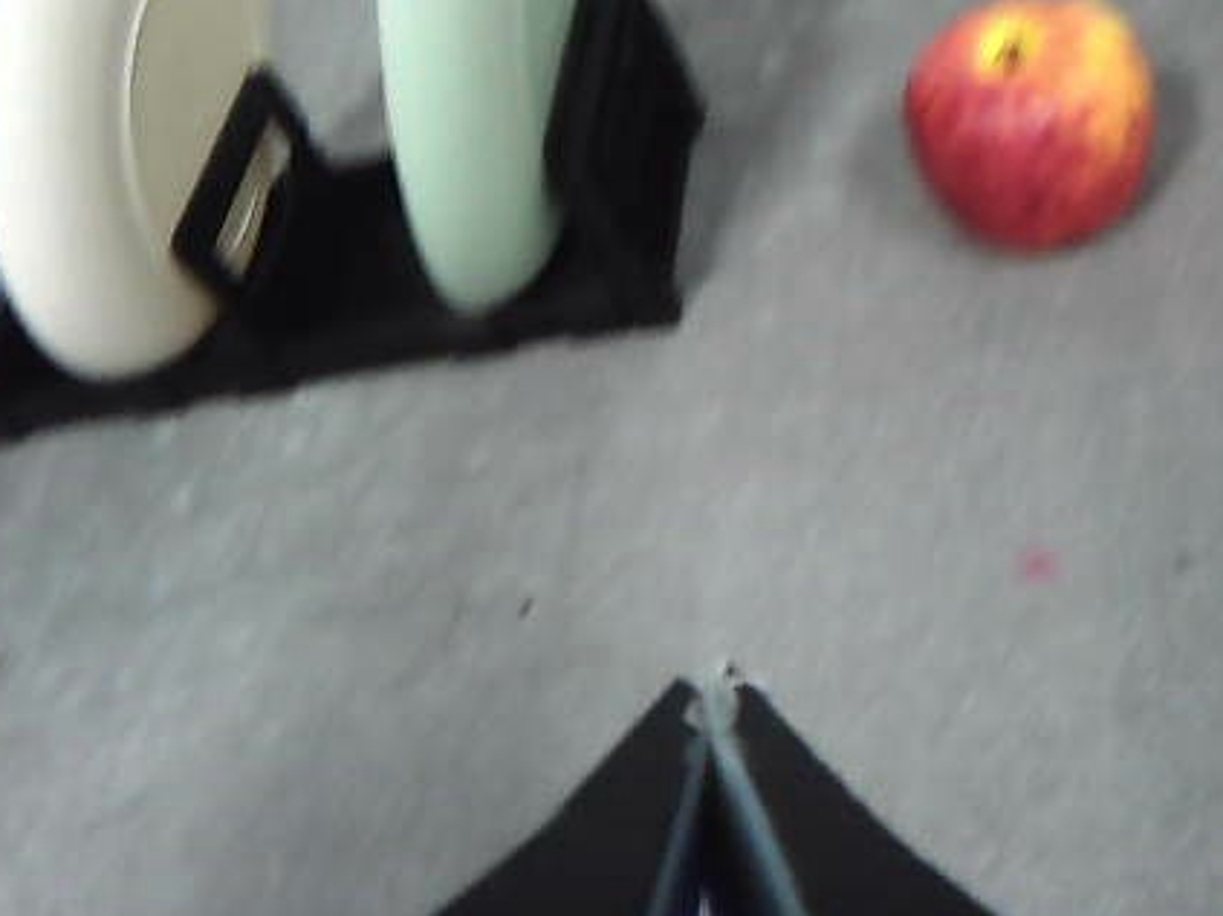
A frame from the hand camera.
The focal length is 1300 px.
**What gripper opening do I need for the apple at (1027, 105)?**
0.071 m

